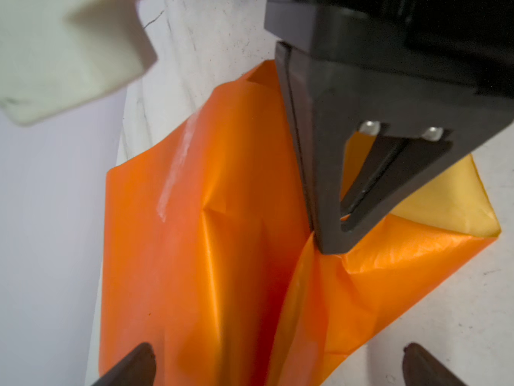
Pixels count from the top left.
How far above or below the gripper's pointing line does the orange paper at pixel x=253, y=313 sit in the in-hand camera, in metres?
0.013 metres up
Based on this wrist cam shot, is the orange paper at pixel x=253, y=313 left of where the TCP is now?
Yes
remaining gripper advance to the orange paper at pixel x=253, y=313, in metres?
Approx. 0.008 metres
